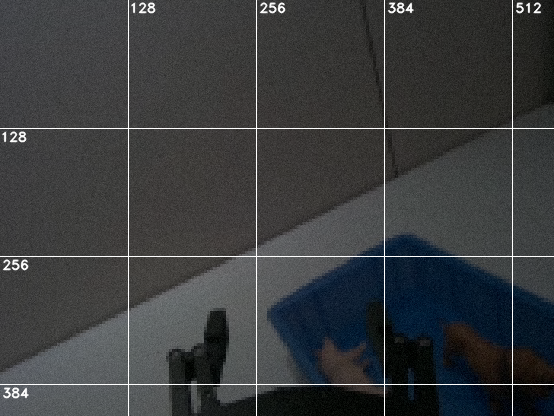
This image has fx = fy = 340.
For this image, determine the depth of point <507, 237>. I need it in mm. approx. 424 millimeters
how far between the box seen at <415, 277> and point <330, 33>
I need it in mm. approx. 395 millimeters
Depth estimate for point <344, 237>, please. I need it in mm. approx. 534 millimeters
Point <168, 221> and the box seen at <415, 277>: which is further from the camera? point <168, 221>
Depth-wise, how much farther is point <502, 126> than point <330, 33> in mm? approx. 171 millimeters
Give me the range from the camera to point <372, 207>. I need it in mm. approx. 589 millimeters
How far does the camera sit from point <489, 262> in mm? approx. 397 millimeters
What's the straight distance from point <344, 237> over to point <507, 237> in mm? approx. 214 millimeters
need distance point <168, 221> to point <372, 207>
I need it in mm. approx. 338 millimeters
